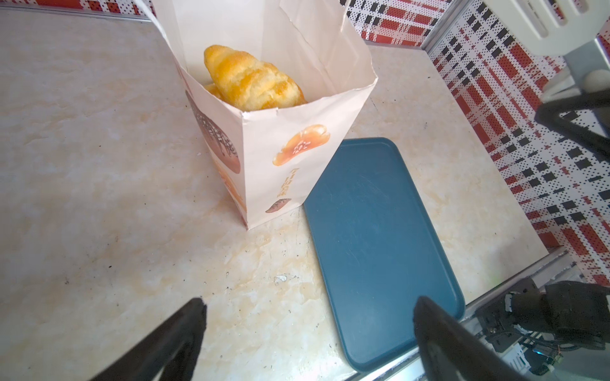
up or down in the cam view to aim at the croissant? up
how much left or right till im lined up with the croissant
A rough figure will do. left 2 inches
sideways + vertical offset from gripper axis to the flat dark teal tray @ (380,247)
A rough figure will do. right 5 inches / down 7 inches
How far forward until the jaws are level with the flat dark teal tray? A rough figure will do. 10 inches
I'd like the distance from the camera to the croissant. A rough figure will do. 8 inches
